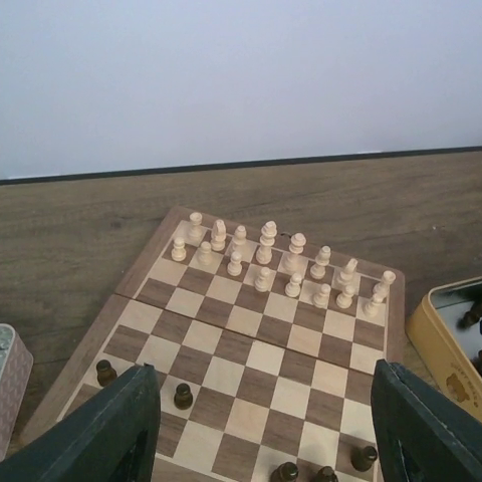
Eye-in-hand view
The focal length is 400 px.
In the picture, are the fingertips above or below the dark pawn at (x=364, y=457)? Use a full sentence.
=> In the picture, the fingertips are above the dark pawn at (x=364, y=457).
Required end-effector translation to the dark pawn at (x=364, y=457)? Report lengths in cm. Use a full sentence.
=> Getting the fingertips onto the dark pawn at (x=364, y=457) requires moving 7.5 cm to the right, 19.9 cm down and 12.9 cm forward.
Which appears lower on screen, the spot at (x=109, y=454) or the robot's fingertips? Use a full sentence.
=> The spot at (x=109, y=454) is lower in the shot.
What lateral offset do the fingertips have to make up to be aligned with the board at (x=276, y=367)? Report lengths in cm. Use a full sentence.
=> To be in line with the board at (x=276, y=367), the fingertips should slide 1.1 cm to the right.
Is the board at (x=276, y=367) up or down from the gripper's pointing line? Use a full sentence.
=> For pointing at the board at (x=276, y=367), the required vertical shift in the end effector's frame is down.
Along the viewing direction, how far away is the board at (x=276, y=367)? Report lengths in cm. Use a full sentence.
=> The board at (x=276, y=367) has a depth from the camera of 35.7 cm.
